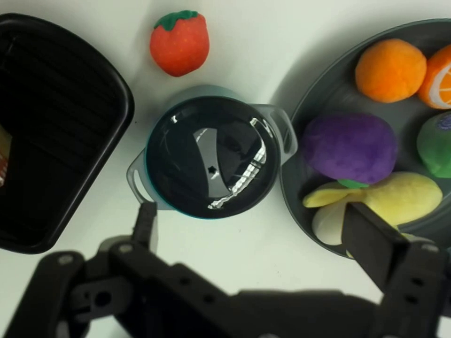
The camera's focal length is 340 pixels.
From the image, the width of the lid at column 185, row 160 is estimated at 11.1 centimetres.
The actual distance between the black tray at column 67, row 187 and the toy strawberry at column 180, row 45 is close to 21.1 centimetres.
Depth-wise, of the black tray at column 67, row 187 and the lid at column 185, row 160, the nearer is the lid.
